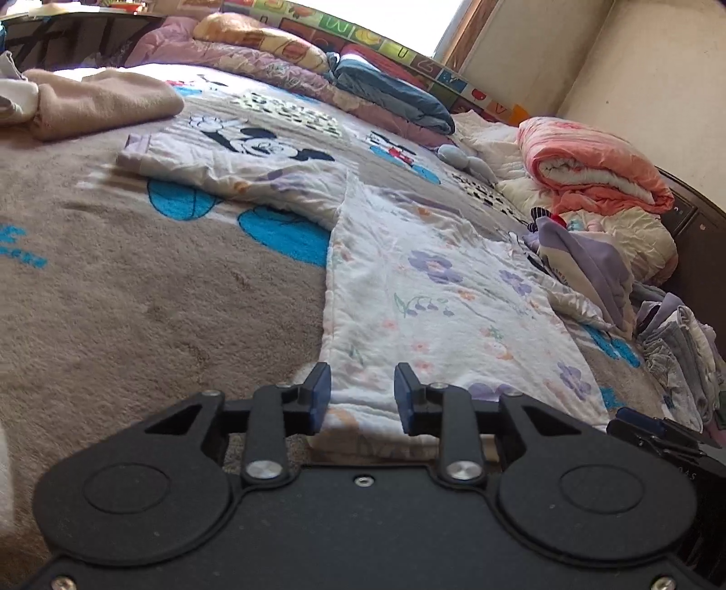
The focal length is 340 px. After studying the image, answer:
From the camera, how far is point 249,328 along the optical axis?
0.601 ft

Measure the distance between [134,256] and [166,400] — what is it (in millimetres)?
105

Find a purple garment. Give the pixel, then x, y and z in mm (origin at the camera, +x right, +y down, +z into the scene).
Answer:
(586,268), at (440, -46, 568)

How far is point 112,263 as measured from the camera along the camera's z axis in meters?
0.165

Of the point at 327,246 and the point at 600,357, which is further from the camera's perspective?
the point at 600,357

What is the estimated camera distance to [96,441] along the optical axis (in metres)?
0.094

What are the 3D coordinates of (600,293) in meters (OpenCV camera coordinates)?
(0.466, 0.004, 0.552)

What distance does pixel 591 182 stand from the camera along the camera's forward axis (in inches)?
35.20

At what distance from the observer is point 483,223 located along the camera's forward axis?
0.609m

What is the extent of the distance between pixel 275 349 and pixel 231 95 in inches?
29.76

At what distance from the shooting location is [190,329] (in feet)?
0.534

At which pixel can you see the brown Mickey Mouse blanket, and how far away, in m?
[136, 291], 0.162 m

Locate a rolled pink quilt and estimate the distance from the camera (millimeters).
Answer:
(595, 166), 870 millimeters

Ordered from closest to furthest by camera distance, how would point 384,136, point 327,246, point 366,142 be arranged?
point 327,246 → point 366,142 → point 384,136

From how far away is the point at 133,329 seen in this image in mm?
143

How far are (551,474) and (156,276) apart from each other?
0.210 m

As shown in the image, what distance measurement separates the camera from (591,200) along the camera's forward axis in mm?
892

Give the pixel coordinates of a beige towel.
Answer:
(95, 102)

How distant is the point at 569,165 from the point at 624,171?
0.217 meters

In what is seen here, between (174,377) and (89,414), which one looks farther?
(174,377)

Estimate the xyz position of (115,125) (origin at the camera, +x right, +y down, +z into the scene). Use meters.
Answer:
(-0.318, -0.211, 0.302)
